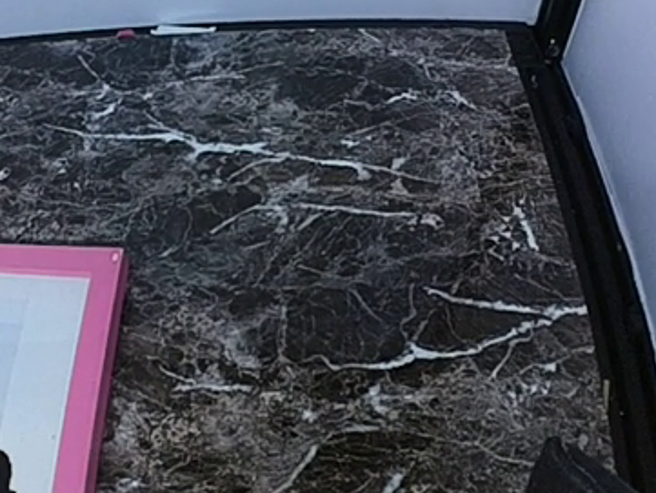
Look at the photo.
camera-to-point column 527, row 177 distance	47.1 cm
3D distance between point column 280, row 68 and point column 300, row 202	14.6 cm
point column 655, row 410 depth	41.1 cm
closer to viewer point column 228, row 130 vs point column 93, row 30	point column 228, row 130
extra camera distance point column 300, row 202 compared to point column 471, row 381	6.9 cm
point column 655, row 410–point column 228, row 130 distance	39.7 cm
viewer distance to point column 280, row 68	52.9 cm
